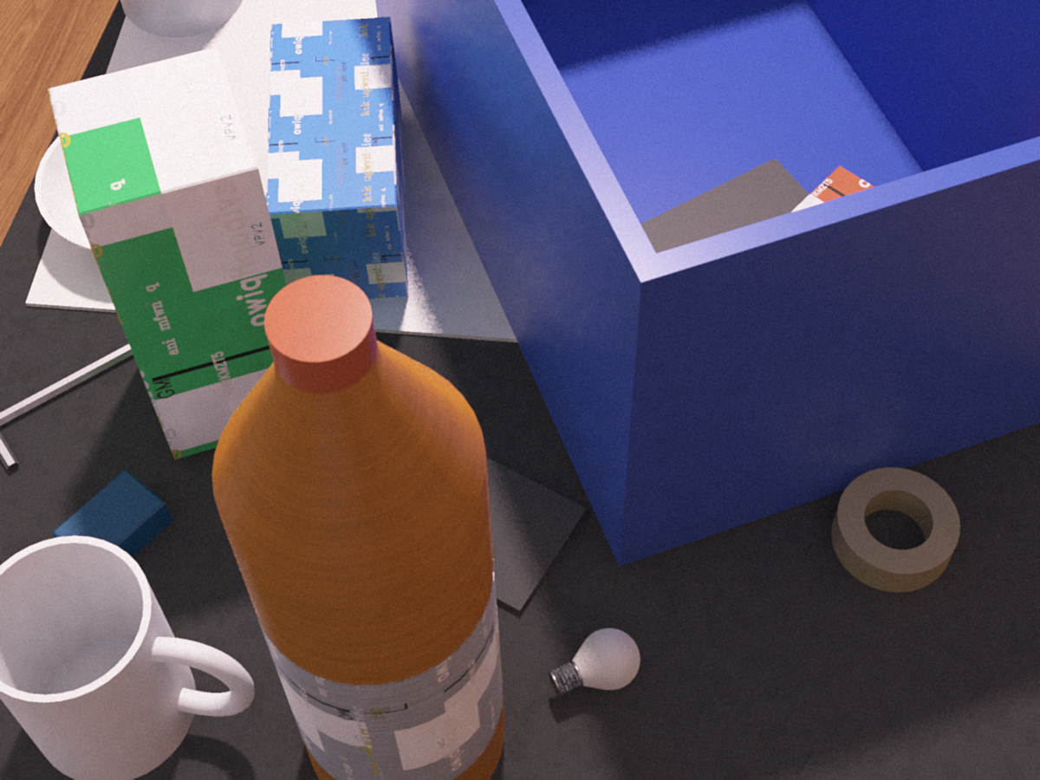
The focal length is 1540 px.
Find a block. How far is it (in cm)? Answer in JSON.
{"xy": [120, 516], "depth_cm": 73.1}
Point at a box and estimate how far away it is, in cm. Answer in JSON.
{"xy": [337, 153], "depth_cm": 77.7}
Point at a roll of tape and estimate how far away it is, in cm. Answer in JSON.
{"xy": [906, 500], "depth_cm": 73.7}
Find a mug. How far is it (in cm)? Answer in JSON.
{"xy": [81, 639], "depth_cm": 70.6}
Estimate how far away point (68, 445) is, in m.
0.776
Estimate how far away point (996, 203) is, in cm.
58.9
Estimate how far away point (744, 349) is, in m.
0.610
